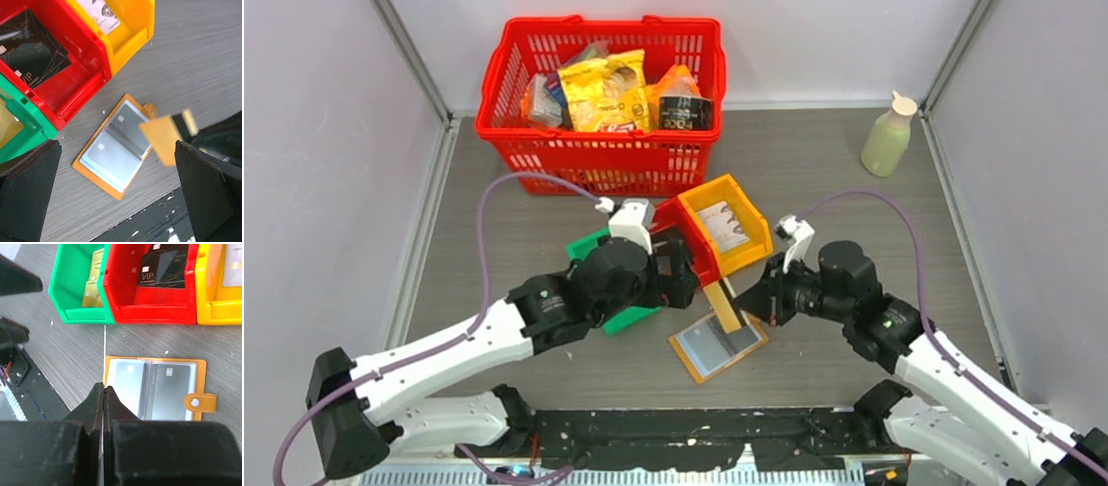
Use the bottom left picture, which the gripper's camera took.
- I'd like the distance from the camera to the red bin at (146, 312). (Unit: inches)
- Around 10.6 in.
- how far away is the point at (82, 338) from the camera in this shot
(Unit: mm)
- It's 379 mm away.
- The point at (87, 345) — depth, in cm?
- Estimated at 37.0 cm.
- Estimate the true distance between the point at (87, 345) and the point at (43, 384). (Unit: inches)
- Roughly 5.5 in.
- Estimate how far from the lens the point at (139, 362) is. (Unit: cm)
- Maybe 30.0 cm.
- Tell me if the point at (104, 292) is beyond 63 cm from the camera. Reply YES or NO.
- NO
